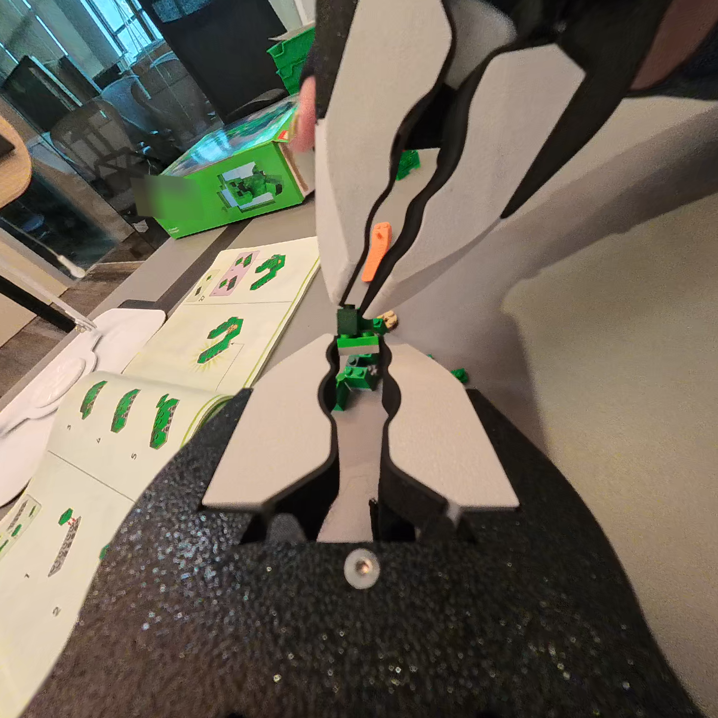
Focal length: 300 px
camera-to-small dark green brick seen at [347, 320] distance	0.117 metres
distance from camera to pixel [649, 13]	0.080 metres
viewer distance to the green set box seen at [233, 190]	0.406 metres
